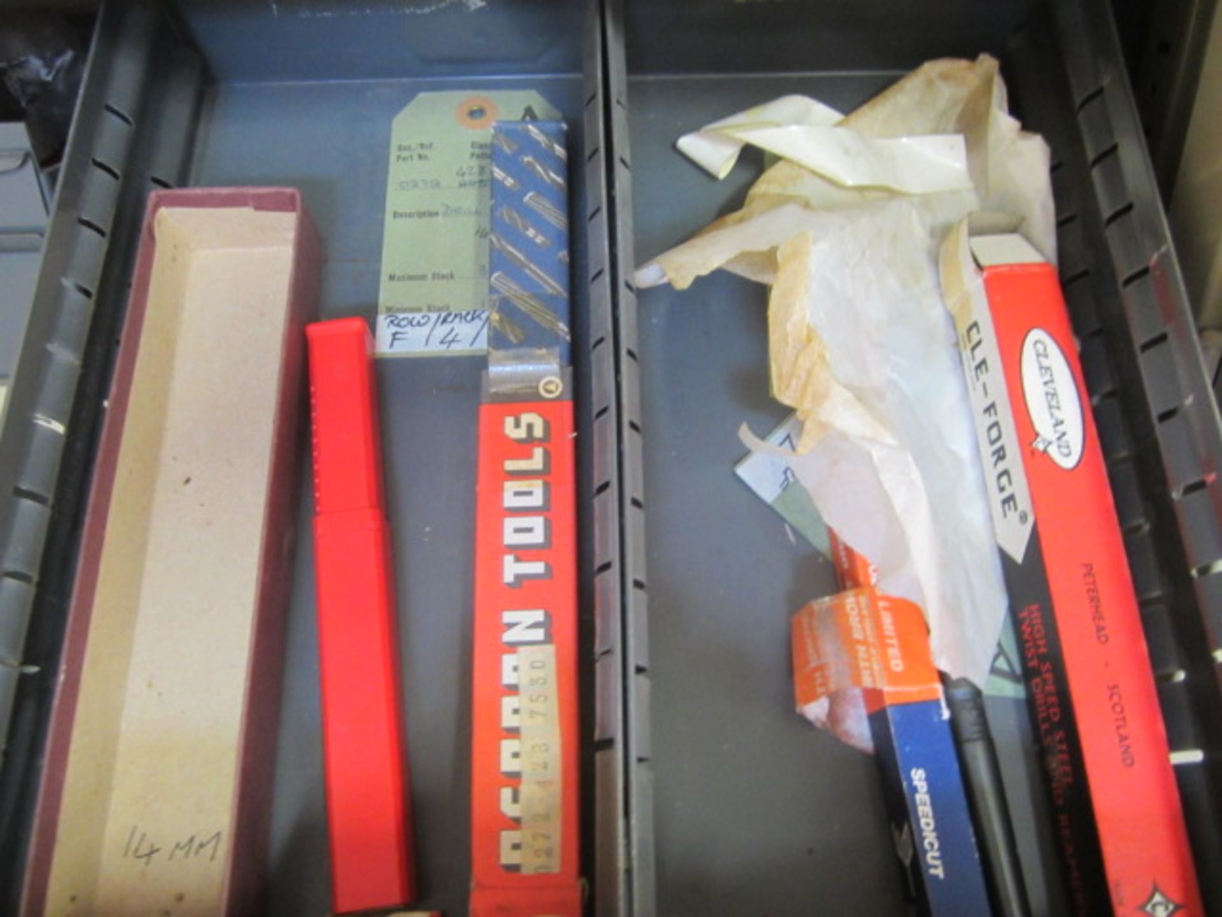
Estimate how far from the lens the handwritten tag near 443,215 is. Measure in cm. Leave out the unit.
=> 55
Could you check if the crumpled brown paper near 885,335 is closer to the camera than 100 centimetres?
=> Yes.
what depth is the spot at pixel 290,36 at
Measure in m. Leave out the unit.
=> 0.56
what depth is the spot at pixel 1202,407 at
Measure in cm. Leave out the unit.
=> 45
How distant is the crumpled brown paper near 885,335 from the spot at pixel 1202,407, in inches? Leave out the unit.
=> 4
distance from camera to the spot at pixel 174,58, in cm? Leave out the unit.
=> 55
